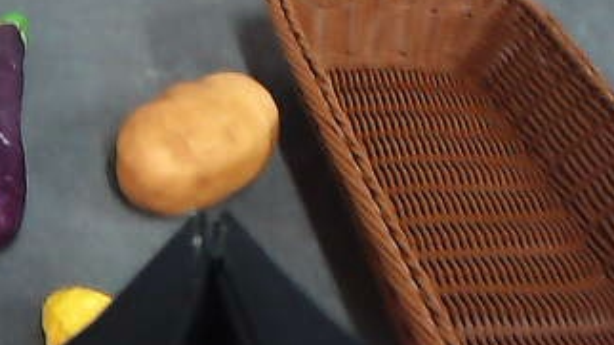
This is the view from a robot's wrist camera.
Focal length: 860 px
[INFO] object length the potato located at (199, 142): 9.0 centimetres
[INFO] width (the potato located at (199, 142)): 6.0 centimetres
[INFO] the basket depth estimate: 46.6 centimetres
